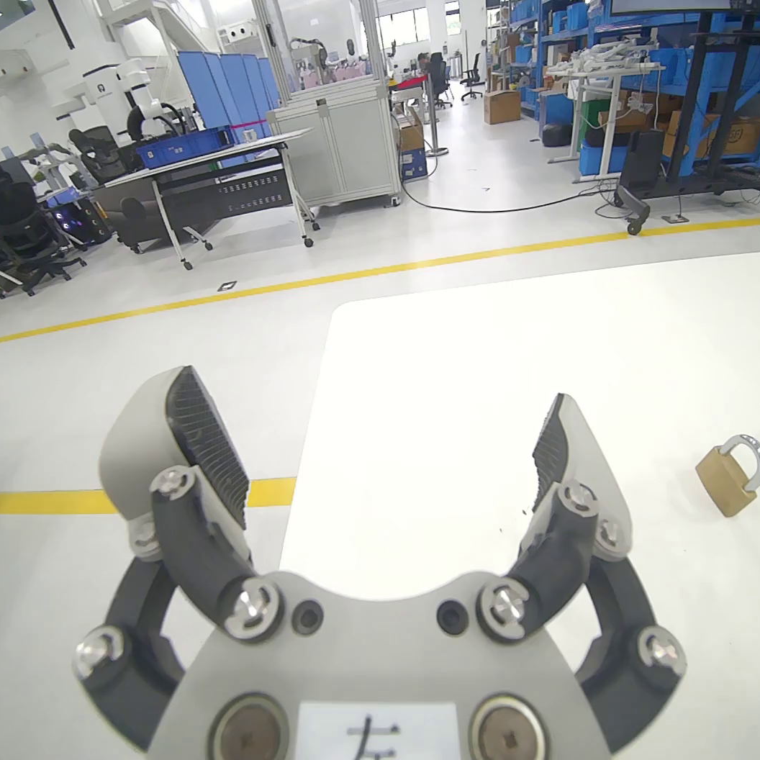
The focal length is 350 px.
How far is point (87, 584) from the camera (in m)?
1.04
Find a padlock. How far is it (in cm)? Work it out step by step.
Position in the image: (733, 480)
Endpoints: (717, 446), (756, 497)
Size in the image = sqrt((756 - 717)**2 + (497 - 446)**2) = 64 px
Actual size ~ 4.3 cm
Distance from the camera = focal length * actual size / size in the image = 350 * 4.3 / 64 = 23.5 cm
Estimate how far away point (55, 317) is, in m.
2.66
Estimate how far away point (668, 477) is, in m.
0.28
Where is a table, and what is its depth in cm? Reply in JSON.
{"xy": [444, 347], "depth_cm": 43.8}
